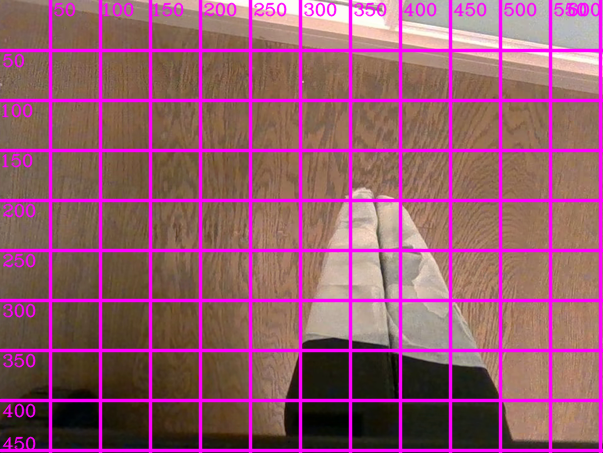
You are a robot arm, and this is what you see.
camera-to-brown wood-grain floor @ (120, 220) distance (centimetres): 56.4
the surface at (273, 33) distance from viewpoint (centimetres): 52.3
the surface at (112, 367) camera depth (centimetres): 57.6
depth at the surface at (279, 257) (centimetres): 55.6
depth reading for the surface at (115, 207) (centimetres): 56.4
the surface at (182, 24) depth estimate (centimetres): 54.0
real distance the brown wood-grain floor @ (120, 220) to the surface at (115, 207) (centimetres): 1.8
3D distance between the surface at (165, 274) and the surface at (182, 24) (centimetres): 32.9
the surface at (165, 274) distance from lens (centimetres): 56.5
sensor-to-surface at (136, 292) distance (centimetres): 56.9
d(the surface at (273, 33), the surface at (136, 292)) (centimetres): 38.7
